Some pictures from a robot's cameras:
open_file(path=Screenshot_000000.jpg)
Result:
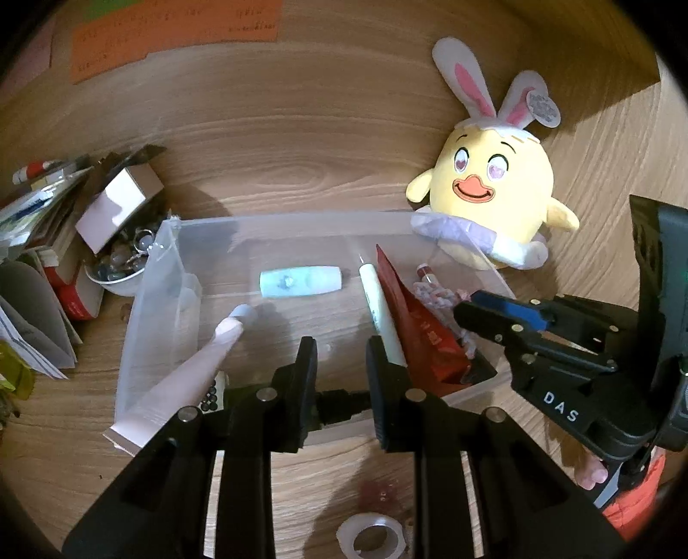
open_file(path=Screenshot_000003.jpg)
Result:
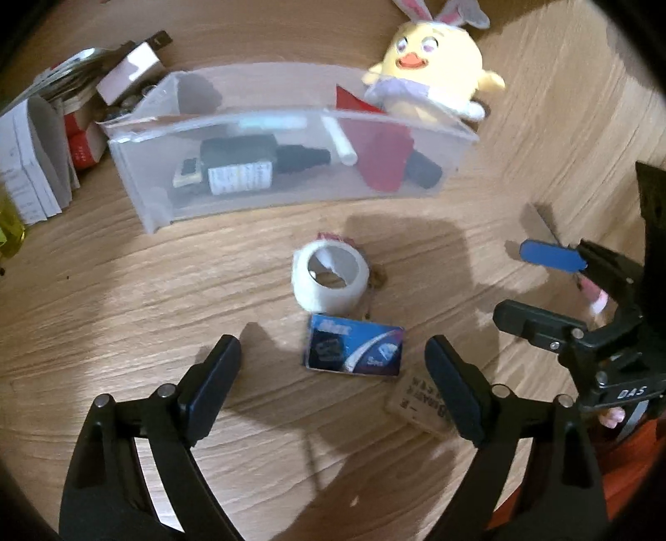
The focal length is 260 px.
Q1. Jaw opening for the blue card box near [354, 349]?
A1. About 2.6 cm.

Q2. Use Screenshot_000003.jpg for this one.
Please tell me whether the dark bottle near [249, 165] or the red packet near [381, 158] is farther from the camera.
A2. It would be the red packet.

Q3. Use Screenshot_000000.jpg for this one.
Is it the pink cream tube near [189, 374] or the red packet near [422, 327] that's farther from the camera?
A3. The red packet is more distant.

